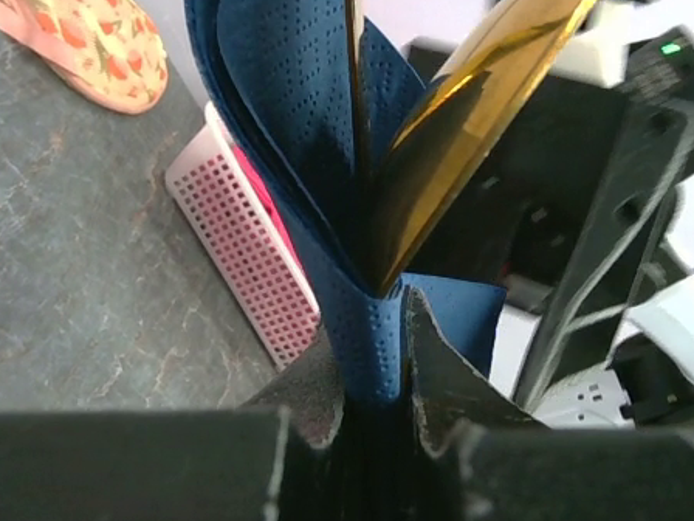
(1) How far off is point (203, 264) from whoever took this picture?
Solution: Roughly 26.2 inches
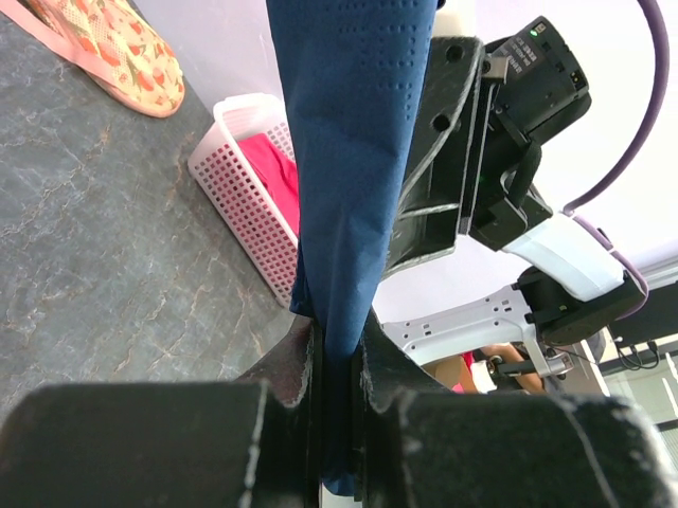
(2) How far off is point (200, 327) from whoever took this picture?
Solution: Roughly 19.6 inches
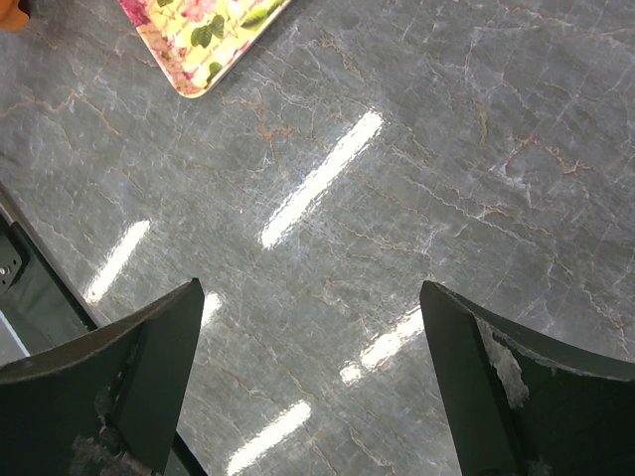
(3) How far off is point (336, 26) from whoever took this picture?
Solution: Roughly 11.0 inches
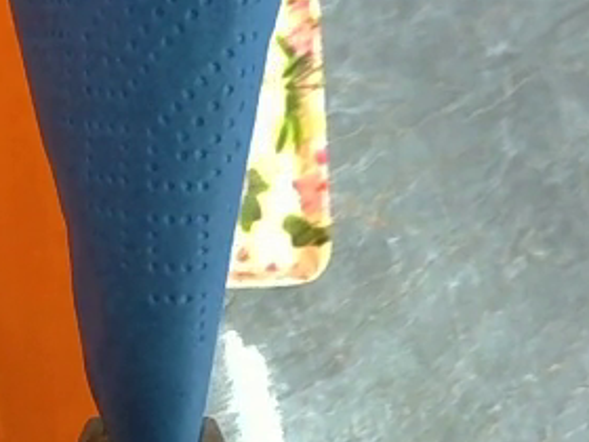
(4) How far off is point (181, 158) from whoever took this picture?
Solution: Roughly 3.3 inches
